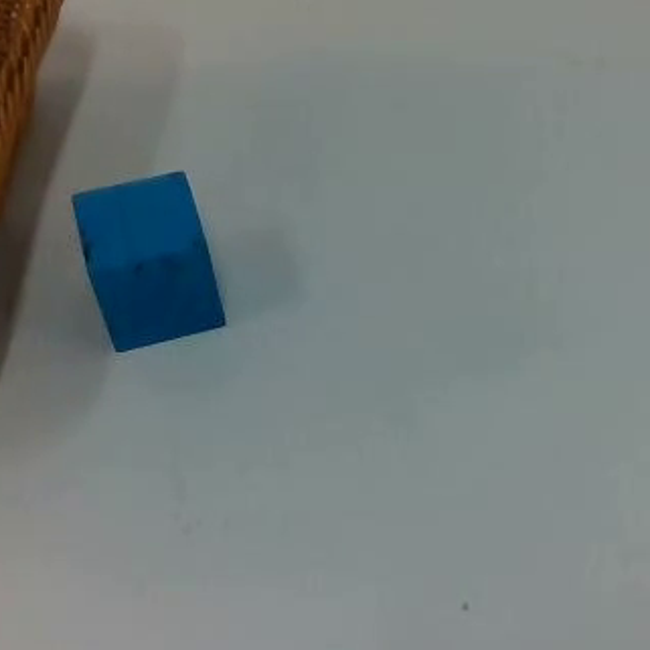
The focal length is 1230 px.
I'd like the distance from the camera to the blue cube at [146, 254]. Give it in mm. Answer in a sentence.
The distance from the camera to the blue cube at [146, 254] is 499mm.
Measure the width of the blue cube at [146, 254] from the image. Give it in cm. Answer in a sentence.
The blue cube at [146, 254] is approximately 4.7cm in width.
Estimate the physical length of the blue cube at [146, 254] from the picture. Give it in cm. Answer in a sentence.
The maximum extent of the blue cube at [146, 254] is roughly 6.8cm.
